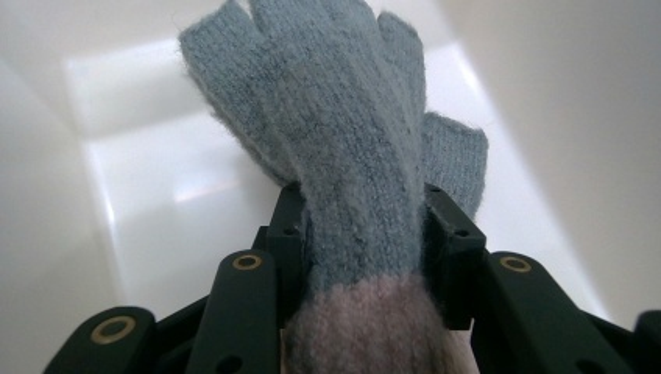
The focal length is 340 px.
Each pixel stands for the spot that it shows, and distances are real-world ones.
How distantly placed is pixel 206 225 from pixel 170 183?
28 millimetres

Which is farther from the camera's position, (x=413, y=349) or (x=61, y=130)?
(x=61, y=130)

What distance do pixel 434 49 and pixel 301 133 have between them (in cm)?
14.8

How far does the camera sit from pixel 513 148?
193 mm

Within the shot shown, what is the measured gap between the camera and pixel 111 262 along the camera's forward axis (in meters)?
0.154

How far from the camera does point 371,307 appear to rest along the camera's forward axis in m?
0.080

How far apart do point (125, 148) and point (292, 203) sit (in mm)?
123

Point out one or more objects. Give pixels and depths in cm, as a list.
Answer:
- grey knit glove [351,156]: 9.0 cm
- box floor [156,179]: 16.6 cm

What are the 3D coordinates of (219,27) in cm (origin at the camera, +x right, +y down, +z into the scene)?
(-3.9, -5.6, 11.8)

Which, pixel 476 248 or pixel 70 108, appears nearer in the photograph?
pixel 476 248

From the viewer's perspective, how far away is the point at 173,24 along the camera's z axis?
0.187m

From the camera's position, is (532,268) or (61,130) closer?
(532,268)

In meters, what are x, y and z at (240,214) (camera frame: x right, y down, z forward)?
(-0.044, 0.013, 0.165)

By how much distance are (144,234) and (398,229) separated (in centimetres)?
12.7

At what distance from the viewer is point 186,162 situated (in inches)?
6.66

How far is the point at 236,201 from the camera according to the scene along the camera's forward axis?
166 mm

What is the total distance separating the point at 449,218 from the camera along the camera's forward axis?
8.5cm

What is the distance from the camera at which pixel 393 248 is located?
8.6 centimetres
